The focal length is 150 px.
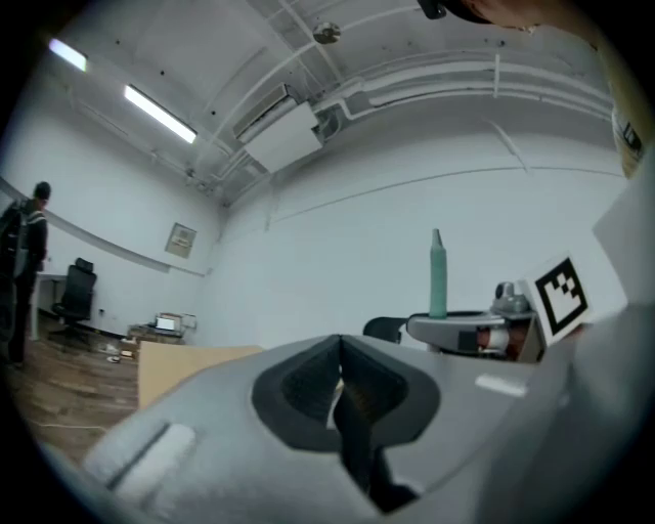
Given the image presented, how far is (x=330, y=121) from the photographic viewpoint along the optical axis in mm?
1359

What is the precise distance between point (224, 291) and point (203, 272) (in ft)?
3.305

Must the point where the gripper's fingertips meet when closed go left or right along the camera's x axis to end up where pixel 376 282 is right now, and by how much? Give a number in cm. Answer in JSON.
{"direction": "right", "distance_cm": 25.1}

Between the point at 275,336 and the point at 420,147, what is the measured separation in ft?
6.731

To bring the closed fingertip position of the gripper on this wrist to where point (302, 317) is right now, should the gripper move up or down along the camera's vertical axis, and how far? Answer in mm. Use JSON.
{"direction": "down", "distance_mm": 385}

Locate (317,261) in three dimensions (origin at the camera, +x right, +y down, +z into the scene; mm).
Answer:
(-131, 10, 1213)

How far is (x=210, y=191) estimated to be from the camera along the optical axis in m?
2.348

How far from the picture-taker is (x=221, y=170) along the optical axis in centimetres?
194.5

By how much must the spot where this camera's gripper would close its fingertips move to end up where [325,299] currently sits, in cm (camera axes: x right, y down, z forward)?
(-6.8, 22.5, 96.3)

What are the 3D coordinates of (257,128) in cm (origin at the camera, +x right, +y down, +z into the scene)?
(-82.0, -140.8, 124.5)

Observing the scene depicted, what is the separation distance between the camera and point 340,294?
3.379 ft

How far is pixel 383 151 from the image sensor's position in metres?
1.244

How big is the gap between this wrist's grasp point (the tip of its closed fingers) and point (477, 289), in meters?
0.923

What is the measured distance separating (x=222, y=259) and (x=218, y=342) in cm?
129.2

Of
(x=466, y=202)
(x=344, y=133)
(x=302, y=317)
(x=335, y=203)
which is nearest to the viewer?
(x=466, y=202)

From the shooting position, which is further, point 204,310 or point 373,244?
point 204,310

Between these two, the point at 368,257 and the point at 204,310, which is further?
the point at 204,310

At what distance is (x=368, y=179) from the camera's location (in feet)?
4.003

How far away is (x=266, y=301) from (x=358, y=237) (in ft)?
3.378

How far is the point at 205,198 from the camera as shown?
237.6cm

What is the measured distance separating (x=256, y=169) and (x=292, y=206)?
1.212 m

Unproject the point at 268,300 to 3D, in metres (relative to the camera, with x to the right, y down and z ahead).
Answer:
(-0.619, 0.379, 1.364)

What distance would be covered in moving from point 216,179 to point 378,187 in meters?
2.710

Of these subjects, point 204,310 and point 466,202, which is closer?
point 466,202

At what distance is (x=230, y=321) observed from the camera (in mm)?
1615

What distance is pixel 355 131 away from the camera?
1.502 metres

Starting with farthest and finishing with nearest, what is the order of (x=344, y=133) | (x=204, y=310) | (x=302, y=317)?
(x=204, y=310)
(x=344, y=133)
(x=302, y=317)
